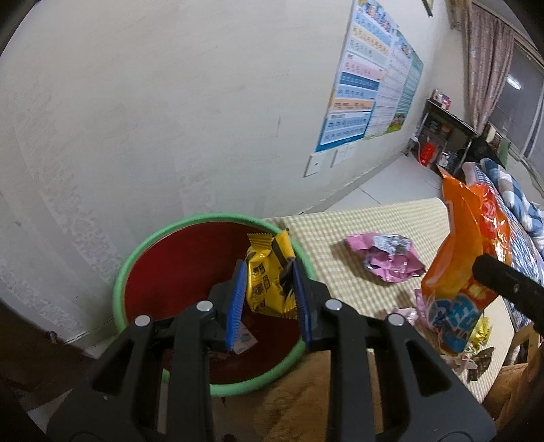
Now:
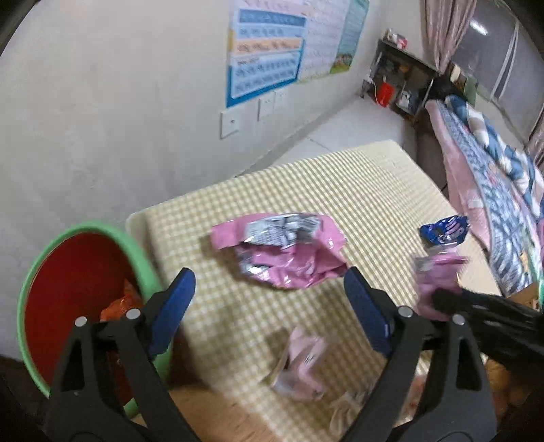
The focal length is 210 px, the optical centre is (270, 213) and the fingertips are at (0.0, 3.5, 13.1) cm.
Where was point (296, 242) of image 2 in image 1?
[395, 254]
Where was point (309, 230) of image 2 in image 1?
[404, 246]
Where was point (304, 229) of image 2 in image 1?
[401, 245]
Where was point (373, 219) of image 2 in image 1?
[429, 251]
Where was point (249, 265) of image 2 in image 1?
[368, 264]
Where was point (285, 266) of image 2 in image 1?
[388, 268]
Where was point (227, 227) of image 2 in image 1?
[357, 238]
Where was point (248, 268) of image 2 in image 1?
[368, 266]
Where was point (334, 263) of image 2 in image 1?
[417, 267]
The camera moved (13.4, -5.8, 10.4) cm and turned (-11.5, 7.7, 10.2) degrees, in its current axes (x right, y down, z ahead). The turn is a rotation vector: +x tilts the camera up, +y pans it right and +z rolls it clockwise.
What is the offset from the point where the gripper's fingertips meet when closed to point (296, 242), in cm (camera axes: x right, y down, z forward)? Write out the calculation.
Match in image 1: (395, 254)
Lens distortion: too large to triangulate
Depth ≈ 20.5 cm
Right of the camera = (x − centre x) × depth ÷ focal length = (296 − 270) × 20.5 ÷ 210 = 2.5 cm
Down from the camera = (y − centre y) × depth ÷ focal length = (242 − 213) × 20.5 ÷ 210 = 2.8 cm
Offset = (right, down, depth) − fingertips = (2.5, 2.8, 20.5) − (0.0, 3.5, 13.1) = (2.5, -0.7, 7.4) cm
Between the fingers? no
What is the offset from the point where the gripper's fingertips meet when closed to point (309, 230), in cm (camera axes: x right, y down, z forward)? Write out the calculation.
Match in image 1: (404, 246)
Lens distortion: too large to triangulate
Depth ≈ 20.0 cm
Right of the camera = (x − centre x) × depth ÷ focal length = (309 − 270) × 20.0 ÷ 210 = 3.7 cm
Down from the camera = (y − centre y) × depth ÷ focal length = (230 − 213) × 20.0 ÷ 210 = 1.6 cm
Offset = (right, down, depth) − fingertips = (3.7, 1.6, 20.0) − (0.0, 3.5, 13.1) = (3.7, -1.9, 6.9) cm
Between the fingers? no
